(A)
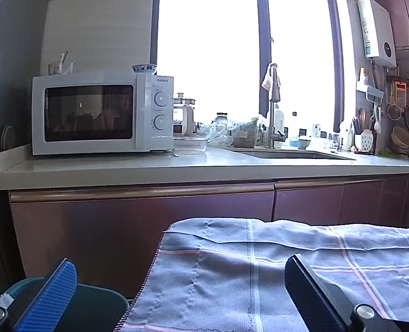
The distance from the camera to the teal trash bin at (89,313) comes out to 0.307 m.
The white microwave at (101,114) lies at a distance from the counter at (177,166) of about 0.291 m.
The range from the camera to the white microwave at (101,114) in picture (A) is 0.689 m.
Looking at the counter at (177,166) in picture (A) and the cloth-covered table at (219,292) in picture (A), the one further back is the counter.
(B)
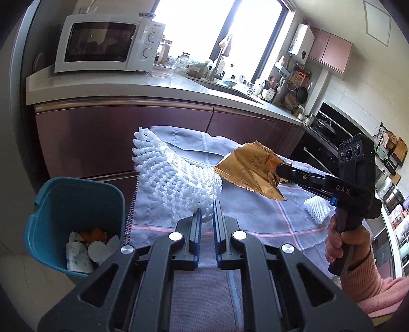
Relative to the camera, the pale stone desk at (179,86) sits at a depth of 0.553 m.
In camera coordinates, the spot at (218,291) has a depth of 0.143 m.
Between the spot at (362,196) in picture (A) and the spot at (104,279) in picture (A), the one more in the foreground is the spot at (104,279) in picture (A).
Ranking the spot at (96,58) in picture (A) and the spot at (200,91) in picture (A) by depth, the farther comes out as the spot at (200,91) in picture (A).
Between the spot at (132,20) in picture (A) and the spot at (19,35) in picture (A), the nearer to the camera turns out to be the spot at (19,35) in picture (A).
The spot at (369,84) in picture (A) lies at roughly 1.526 m from the camera.
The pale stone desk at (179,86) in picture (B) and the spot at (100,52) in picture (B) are 0.368 m apart.
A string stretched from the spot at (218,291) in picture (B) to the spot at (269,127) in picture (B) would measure 1.126 m.
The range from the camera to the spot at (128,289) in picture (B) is 0.041 m.
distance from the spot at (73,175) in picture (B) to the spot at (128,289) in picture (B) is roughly 0.639 m
